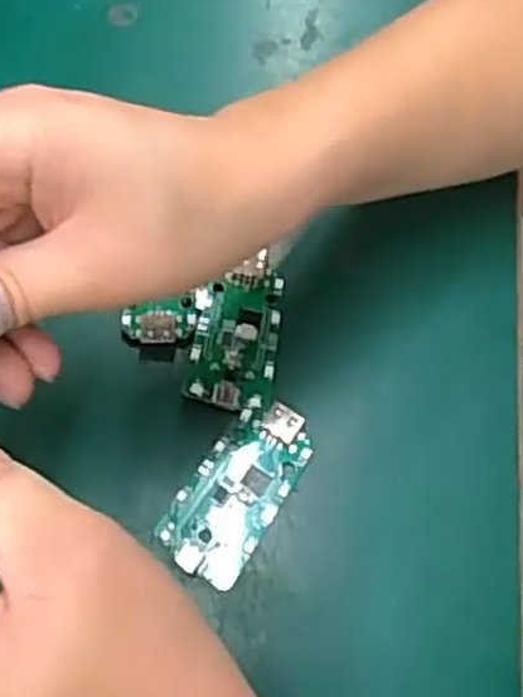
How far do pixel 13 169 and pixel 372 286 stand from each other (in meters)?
0.179

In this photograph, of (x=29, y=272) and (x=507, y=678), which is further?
(x=507, y=678)

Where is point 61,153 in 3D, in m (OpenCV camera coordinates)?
(-0.047, -0.046, 0.186)

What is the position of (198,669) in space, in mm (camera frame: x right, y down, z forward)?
(-13, 61, 171)

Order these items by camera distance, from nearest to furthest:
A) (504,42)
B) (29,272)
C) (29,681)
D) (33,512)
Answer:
(29,681)
(33,512)
(29,272)
(504,42)

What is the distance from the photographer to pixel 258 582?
28.8 cm

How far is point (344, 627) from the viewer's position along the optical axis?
0.289 m

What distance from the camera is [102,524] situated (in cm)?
17.6

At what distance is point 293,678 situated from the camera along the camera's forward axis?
27.8cm

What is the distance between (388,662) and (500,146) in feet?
0.598

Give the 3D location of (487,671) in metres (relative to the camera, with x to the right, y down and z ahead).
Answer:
(0.071, 0.101, 0.291)

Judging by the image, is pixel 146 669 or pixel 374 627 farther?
pixel 374 627

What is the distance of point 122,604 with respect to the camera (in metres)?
0.167

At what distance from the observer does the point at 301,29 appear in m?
0.391

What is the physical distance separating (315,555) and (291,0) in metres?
0.266

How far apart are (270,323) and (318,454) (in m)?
0.051

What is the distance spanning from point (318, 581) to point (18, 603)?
0.150 meters

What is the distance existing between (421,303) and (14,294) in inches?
7.14

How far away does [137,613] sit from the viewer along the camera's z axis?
16.7 centimetres

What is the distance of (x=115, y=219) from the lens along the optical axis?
194 mm

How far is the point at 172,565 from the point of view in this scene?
0.286 m

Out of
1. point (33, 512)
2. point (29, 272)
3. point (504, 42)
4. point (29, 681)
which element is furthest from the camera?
point (504, 42)
